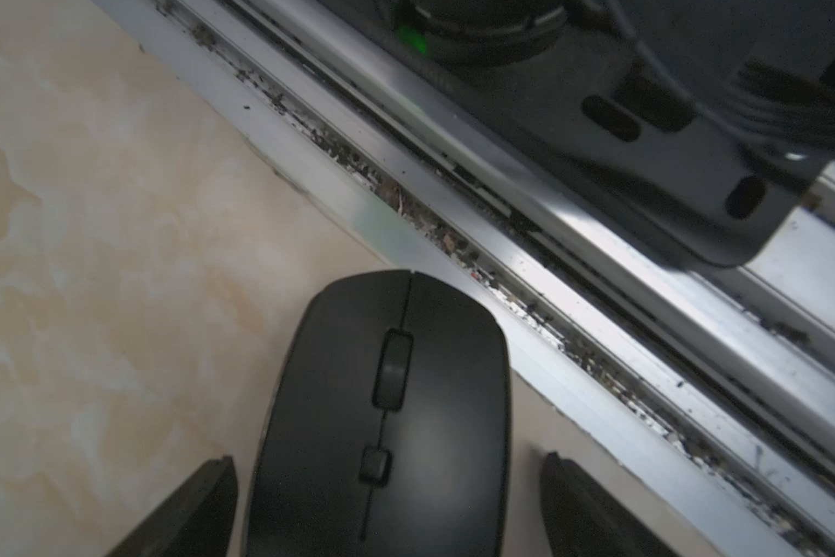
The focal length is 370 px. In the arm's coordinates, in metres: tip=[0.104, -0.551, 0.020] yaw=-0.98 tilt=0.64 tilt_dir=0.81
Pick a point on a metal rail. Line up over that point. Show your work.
Metal rail: at (582, 263)
Going straight down, the gripper lands at: (375, 467)
Gap right in the picture ≈ 0.057 m
Gap up in the picture ≈ 0.049 m
Picture right, in the arm's axes = (cos(yaw), sin(yaw)) = (cos(-0.98), sin(-0.98)) = (0.557, -0.830)
Picture up, in the arm's axes = (-sin(yaw), cos(yaw)) = (0.830, 0.557)
Move = gap right × picture right + gap up × picture up = 0.057 × (0.557, -0.830) + 0.049 × (0.830, 0.557) = (0.072, -0.020) m
New position = tip + move = (0.104, -0.551) + (0.072, -0.020) = (0.176, -0.571) m
Distance to move = √(0.072² + (-0.020)²) = 0.075 m
Lined up already (within 0.02 m)? 0.075 ≥ 0.02, so no
